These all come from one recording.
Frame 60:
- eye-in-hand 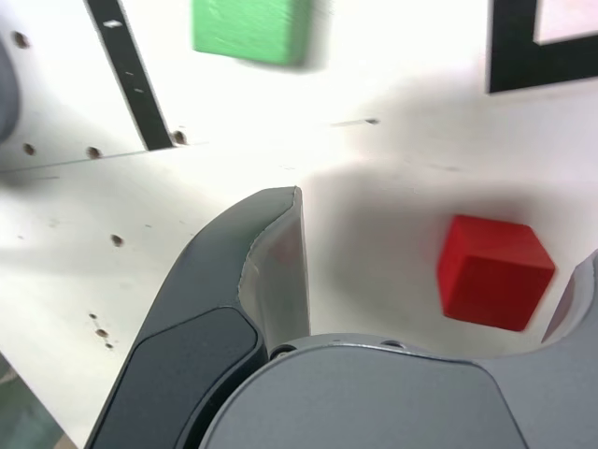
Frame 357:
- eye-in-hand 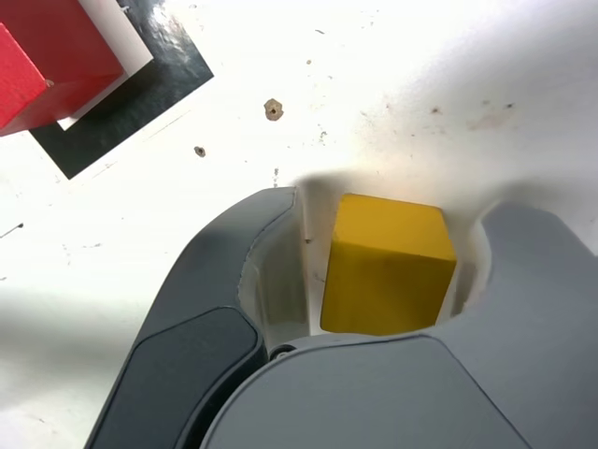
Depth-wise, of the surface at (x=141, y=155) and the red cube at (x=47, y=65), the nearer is the red cube at (x=47, y=65).
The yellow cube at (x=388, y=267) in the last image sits 0.116 m from the camera.
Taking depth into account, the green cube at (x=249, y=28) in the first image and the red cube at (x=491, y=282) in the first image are 0.152 m apart.
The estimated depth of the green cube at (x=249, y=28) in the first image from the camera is 0.139 m.
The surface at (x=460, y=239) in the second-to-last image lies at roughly 0.181 m from the camera.
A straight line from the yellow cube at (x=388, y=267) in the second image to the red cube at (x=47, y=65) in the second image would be 0.127 m long.
